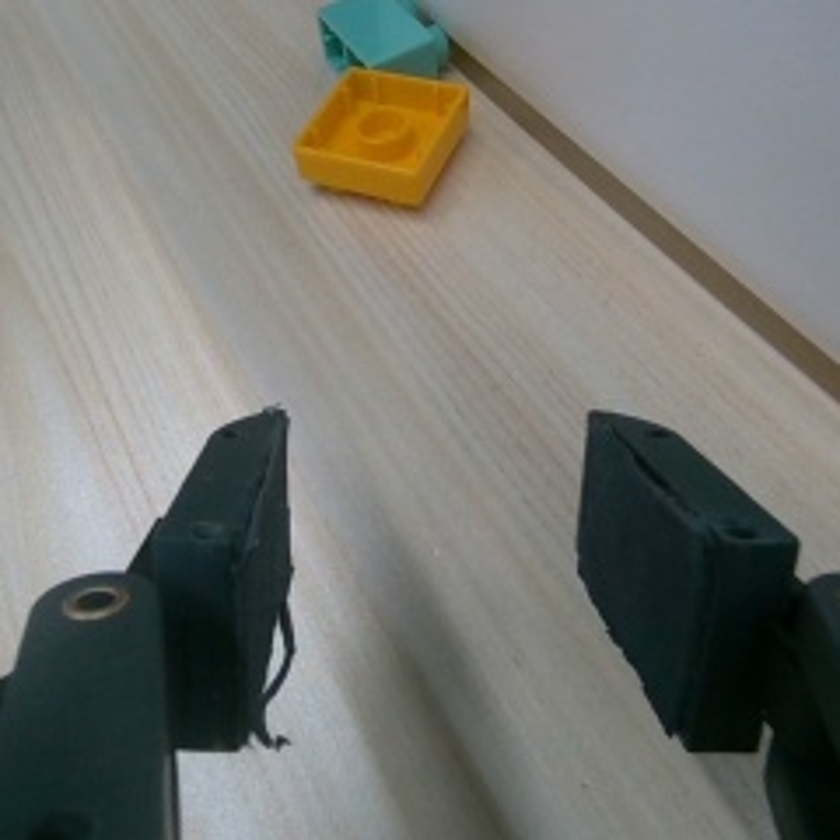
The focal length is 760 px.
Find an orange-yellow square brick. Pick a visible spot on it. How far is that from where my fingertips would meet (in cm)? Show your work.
Where the fingertips would meet: at (429, 463), depth ≈ 11.2 cm
Orange-yellow square brick: at (383, 131), depth ≈ 18.4 cm
Forward = object depth - fingertip depth = 18.4 - 11.2 = 7.2 cm
Right of the fingertips ≈ -0.6 cm
Down from the fingertips ≈ -7.6 cm
Total distance = √(forward² + right² + down²) = √(7.2² + (-0.6)² + (-7.6)²) = 10.5 cm
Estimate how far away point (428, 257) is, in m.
0.17
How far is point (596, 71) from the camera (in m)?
0.15
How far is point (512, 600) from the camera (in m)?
0.13
